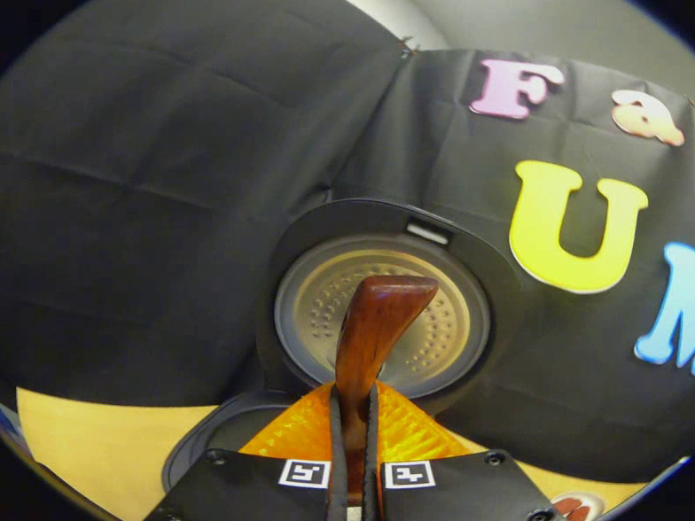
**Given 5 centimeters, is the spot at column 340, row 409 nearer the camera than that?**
No

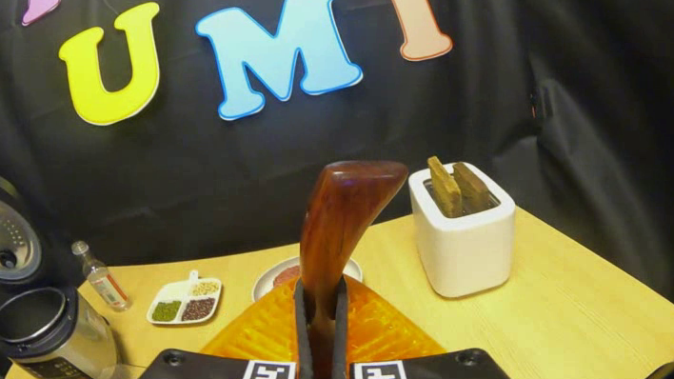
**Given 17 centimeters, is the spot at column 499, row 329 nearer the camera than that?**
No

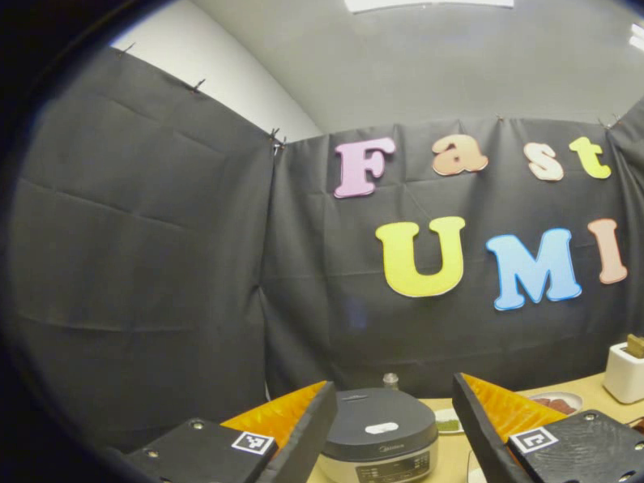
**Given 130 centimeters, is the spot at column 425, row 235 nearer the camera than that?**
Yes

